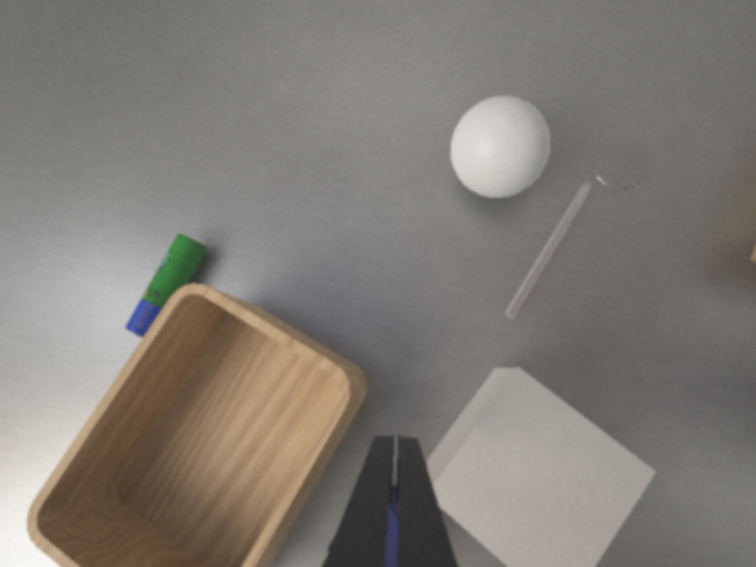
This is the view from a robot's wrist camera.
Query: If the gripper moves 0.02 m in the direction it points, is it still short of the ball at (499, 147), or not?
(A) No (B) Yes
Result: (B)
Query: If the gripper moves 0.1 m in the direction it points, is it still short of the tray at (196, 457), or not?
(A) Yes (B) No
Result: (B)
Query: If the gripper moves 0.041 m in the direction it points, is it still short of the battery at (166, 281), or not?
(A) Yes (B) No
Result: (A)
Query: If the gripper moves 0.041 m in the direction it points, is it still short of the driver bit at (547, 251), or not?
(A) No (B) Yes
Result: (B)
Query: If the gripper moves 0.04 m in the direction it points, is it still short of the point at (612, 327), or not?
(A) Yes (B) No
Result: (A)
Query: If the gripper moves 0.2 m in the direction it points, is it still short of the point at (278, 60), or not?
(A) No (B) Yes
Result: (A)
